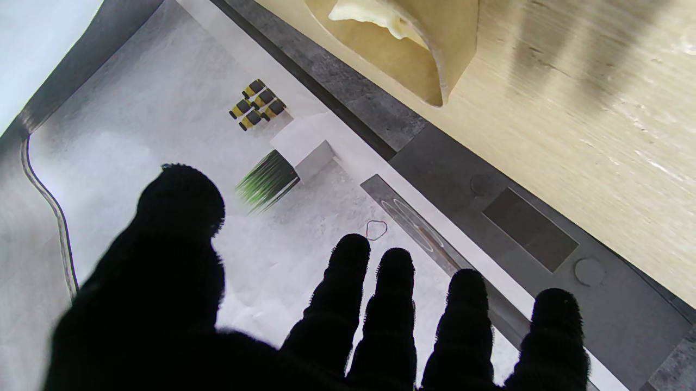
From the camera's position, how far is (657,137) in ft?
0.50

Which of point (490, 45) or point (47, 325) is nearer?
point (490, 45)

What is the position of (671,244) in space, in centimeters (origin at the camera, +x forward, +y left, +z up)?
(21.7, -23.8, -3.4)

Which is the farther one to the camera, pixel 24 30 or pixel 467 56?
pixel 24 30

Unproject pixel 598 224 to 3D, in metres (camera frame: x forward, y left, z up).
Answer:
(0.282, -0.235, -0.024)

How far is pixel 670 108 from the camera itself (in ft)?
0.43

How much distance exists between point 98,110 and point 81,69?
0.610 ft

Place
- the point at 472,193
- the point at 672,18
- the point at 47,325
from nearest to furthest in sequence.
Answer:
the point at 672,18, the point at 472,193, the point at 47,325

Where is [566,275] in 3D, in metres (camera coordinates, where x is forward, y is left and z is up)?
(0.393, -0.284, -0.102)

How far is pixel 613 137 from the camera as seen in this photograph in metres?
0.17

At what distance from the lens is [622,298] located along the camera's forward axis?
1.204 feet

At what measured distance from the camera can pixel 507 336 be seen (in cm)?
39.8

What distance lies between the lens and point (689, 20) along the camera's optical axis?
98 millimetres

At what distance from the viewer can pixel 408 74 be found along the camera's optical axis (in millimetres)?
262

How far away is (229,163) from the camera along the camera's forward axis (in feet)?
1.92

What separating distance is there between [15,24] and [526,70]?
1.11 metres

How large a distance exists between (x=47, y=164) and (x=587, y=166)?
3.538ft

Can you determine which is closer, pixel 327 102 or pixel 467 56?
pixel 467 56

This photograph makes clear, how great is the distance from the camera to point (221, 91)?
631 mm

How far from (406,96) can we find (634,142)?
248 mm

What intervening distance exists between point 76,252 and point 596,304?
95.0 centimetres

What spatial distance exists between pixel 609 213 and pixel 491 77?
16.0cm

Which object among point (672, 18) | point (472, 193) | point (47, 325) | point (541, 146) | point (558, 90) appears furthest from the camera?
point (47, 325)
